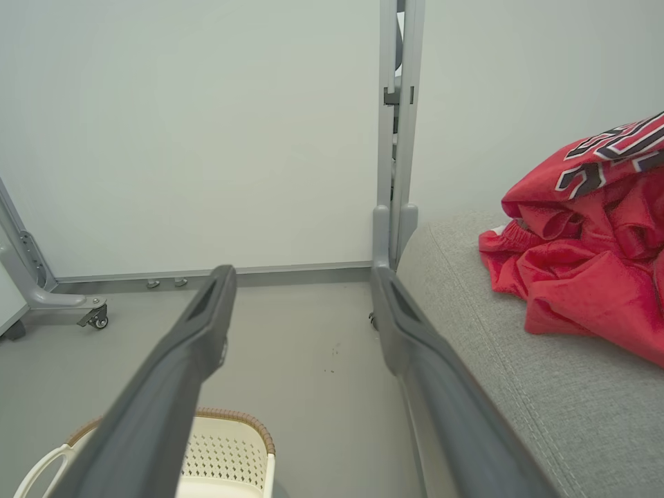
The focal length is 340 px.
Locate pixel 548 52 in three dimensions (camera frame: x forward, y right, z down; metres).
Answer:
(0.691, 0.416, -0.380)

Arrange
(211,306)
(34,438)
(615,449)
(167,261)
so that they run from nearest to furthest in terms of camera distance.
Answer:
(211,306) < (615,449) < (34,438) < (167,261)

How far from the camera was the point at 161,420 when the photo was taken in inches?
2.26

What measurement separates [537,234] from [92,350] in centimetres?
91.3

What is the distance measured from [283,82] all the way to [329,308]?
1.739ft

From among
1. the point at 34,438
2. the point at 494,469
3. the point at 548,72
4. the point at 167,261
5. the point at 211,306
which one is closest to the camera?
the point at 494,469

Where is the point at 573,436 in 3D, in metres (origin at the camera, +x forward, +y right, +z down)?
(0.239, 0.160, 0.125)

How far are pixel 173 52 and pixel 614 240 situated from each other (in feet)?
2.491

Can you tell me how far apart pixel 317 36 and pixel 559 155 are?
1.730 ft

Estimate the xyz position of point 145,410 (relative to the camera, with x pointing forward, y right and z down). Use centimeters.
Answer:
(5.7, -3.4, 2.9)

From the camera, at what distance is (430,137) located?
759 mm

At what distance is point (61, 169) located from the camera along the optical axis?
739mm

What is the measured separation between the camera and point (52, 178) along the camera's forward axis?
2.456 feet

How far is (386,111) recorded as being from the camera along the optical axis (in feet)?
2.407

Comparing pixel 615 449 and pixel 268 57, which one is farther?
pixel 268 57

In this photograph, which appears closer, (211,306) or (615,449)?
(211,306)

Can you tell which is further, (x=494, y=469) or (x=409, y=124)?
(x=409, y=124)

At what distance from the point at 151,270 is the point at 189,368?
3.100 ft

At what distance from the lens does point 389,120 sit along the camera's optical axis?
0.742 metres

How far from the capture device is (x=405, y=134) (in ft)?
2.476

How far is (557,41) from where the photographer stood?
0.682 meters

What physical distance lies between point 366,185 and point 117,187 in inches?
23.79

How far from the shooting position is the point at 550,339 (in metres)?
0.299
